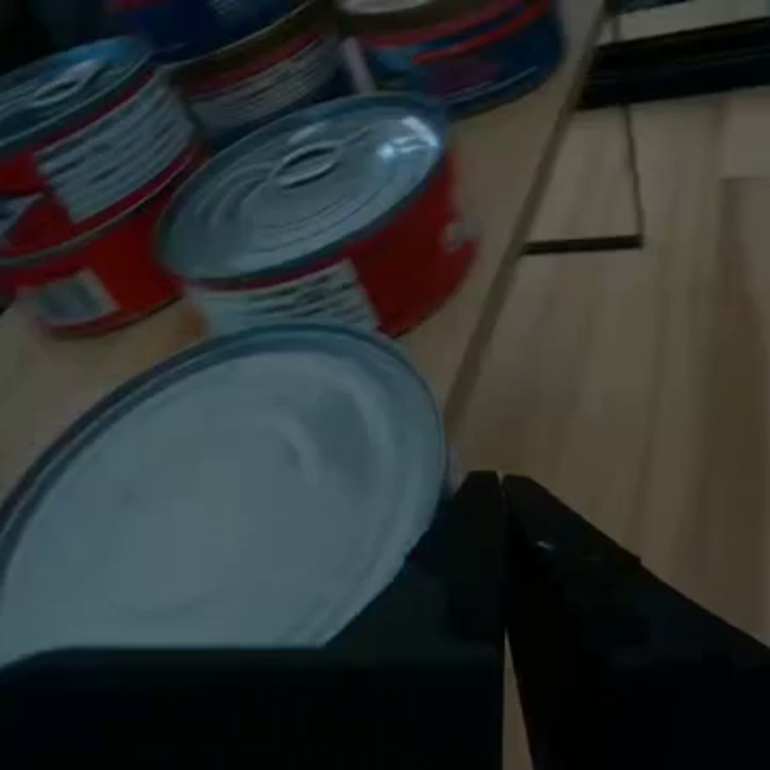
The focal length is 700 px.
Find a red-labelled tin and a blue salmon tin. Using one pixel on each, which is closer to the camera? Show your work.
Red-labelled tin: at (313, 234), depth ≈ 16.7 cm
Blue salmon tin: at (467, 52), depth ≈ 23.8 cm
Depths: 16.7 < 23.8
Closer: red-labelled tin
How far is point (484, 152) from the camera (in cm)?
23.4
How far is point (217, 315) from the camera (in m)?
0.179
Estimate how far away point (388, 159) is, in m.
0.181
